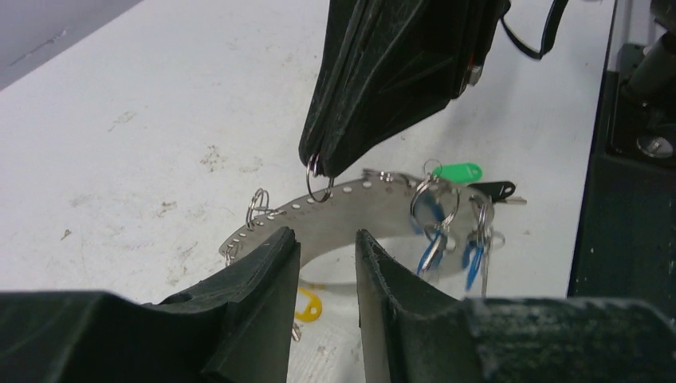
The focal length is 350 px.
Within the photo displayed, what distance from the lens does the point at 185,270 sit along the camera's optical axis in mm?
297

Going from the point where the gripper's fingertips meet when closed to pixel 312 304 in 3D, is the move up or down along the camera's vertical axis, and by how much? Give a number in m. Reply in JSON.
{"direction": "down", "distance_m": 0.069}

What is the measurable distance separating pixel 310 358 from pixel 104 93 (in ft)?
1.412

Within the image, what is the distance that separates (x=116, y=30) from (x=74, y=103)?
17.4cm

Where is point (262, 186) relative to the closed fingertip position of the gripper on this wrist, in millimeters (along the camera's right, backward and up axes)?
(-68, -194, 26)

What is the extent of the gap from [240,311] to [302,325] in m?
0.213

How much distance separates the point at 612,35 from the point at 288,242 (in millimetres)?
553

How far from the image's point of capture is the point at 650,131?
344mm

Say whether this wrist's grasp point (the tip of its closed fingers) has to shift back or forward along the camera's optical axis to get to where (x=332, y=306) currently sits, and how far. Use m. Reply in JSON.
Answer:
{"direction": "forward", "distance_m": 0.122}

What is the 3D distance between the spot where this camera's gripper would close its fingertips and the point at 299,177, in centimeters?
20.3

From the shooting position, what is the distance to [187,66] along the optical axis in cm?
47.1

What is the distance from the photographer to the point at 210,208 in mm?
332

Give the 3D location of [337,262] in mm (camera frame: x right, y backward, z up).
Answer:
(1, -292, -57)

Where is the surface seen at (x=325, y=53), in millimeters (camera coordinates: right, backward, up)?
(-4, -141, 58)

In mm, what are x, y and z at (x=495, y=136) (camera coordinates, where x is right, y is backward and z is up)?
(168, -361, 62)

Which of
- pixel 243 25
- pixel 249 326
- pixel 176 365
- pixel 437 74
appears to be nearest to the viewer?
pixel 176 365

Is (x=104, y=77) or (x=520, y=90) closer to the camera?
(x=520, y=90)

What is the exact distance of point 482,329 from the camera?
0.102 ft

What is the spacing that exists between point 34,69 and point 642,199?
758mm

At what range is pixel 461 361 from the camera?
0.101 feet

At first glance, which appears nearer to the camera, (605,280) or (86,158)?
(605,280)

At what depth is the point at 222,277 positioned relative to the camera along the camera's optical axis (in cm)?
9.0

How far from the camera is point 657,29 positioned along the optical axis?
450 mm

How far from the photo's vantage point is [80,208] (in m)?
0.343

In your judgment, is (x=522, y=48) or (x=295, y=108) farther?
(x=522, y=48)

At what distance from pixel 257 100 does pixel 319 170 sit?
12.09 inches

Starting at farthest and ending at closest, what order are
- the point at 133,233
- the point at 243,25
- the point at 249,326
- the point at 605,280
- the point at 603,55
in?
the point at 243,25
the point at 603,55
the point at 133,233
the point at 605,280
the point at 249,326
